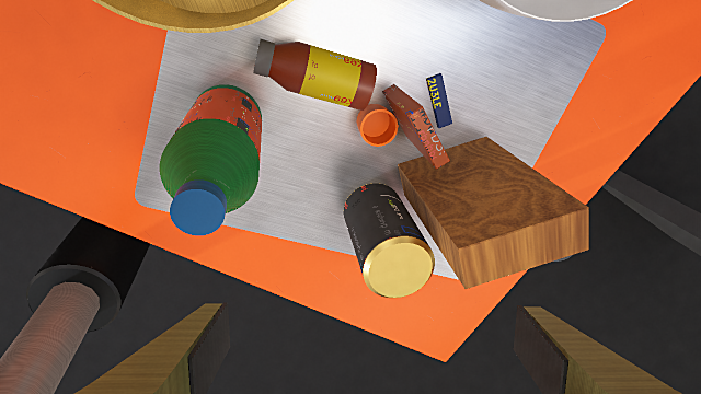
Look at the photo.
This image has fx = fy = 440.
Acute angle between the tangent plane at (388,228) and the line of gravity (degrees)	0
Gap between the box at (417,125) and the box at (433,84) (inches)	0.8
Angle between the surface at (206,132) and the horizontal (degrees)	64
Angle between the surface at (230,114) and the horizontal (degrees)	90
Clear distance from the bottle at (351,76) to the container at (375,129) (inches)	0.2
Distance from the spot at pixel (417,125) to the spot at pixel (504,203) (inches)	3.7
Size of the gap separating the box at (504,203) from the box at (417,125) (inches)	1.0
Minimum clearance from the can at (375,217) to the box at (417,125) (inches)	2.2
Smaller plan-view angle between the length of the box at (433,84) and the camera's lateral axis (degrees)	72
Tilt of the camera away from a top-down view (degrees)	27
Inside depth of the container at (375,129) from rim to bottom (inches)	0.9
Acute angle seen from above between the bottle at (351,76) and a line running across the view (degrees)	17
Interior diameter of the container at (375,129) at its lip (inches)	1.3
